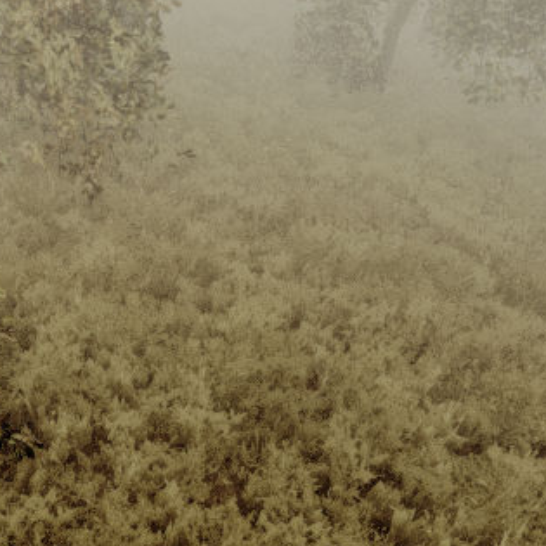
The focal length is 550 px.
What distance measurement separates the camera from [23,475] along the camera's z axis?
3.76m

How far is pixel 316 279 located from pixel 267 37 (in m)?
14.5

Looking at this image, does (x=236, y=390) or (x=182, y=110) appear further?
(x=182, y=110)

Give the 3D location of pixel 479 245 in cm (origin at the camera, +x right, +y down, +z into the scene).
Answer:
(293, -32, 848)

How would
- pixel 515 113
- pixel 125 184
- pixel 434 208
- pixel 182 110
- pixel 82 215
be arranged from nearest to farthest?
pixel 82 215, pixel 125 184, pixel 434 208, pixel 182 110, pixel 515 113

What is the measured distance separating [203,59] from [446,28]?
19.8ft

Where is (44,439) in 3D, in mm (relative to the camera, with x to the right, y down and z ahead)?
(-1903, 1382, 4290)

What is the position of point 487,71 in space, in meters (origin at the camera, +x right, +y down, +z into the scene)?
(4.45, -4.09, 12.99)

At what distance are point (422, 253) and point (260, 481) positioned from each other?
4.76m

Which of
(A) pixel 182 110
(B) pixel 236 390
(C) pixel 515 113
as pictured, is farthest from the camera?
(C) pixel 515 113

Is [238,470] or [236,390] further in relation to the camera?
[236,390]

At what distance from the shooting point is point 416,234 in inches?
356

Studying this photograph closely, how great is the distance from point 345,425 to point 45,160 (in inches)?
227

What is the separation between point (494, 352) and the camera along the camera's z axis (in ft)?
20.9

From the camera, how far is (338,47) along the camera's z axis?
1526 centimetres

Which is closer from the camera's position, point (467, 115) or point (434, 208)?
point (434, 208)

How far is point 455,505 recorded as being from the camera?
176 inches

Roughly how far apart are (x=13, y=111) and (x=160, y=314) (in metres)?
4.39

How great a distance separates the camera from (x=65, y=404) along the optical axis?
4.26 m

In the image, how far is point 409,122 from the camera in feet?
45.2

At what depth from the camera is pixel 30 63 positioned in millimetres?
7136

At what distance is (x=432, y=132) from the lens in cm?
1289

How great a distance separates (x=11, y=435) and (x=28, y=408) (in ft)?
2.81
